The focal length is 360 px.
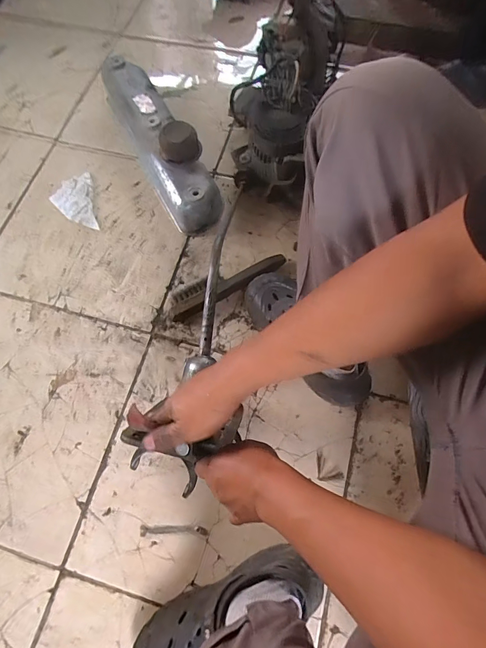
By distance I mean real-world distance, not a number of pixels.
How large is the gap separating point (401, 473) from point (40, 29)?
144.3 centimetres

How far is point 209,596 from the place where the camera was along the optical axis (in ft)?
1.652

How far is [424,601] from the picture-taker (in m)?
0.206

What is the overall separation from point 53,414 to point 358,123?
2.122ft

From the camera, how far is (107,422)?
63.7 cm

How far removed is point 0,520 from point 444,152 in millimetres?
776

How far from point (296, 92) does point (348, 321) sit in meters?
0.532

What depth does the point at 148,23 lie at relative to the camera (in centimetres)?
103.9

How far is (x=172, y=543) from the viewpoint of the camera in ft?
1.871

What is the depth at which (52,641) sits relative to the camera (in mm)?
534

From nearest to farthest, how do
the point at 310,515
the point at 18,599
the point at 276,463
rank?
the point at 310,515
the point at 276,463
the point at 18,599

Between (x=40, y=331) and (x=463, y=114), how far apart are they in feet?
2.372

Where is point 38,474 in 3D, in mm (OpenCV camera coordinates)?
(-345, 254, 612)

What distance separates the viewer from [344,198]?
320mm

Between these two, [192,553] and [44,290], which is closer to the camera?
[192,553]

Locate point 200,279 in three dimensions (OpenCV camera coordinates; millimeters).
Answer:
(-84, -89, 715)

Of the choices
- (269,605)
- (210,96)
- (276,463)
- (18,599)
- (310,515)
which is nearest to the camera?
(310,515)

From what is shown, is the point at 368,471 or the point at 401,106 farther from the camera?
the point at 368,471

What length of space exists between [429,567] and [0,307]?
79.3 cm

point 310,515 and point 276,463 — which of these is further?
point 276,463

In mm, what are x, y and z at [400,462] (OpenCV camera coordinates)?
(264, 232, 608)

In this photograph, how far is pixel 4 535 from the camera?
578 mm

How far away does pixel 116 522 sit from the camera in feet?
1.916
